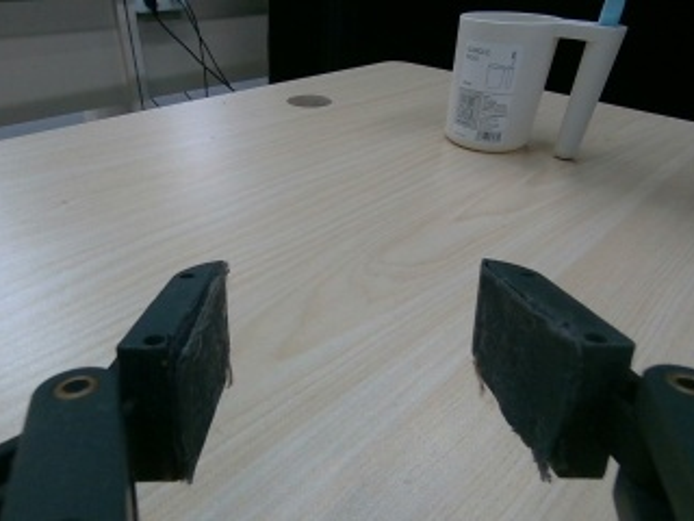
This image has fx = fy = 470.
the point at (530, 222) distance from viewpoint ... 302 mm
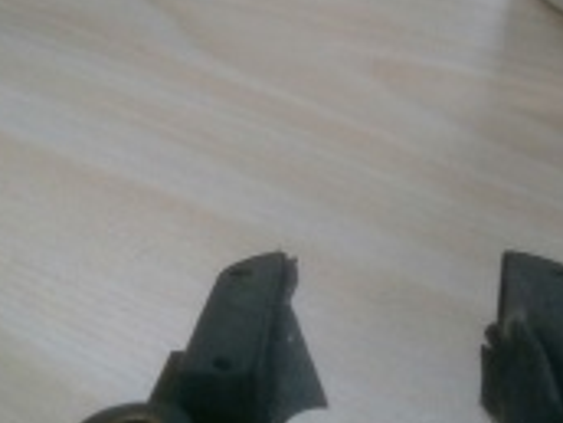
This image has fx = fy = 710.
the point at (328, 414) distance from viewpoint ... 152 mm
